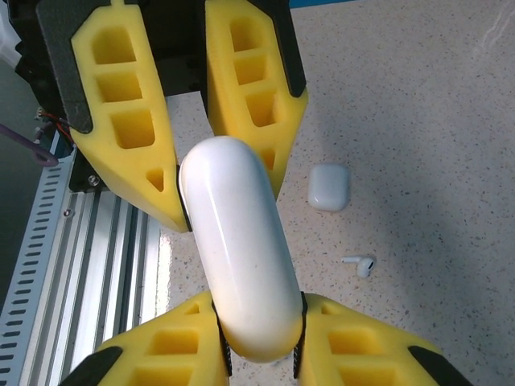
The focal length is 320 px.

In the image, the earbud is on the right.
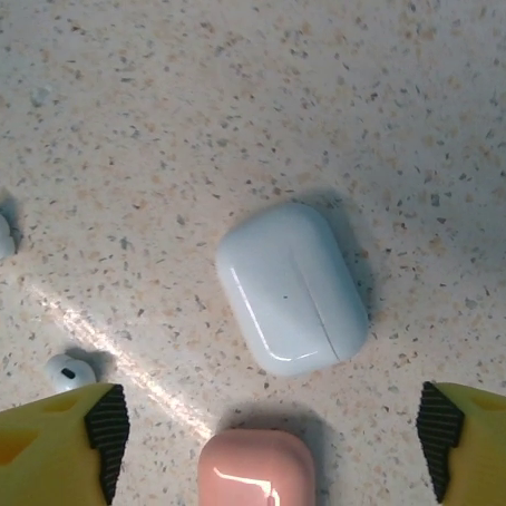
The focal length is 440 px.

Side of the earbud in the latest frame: left.
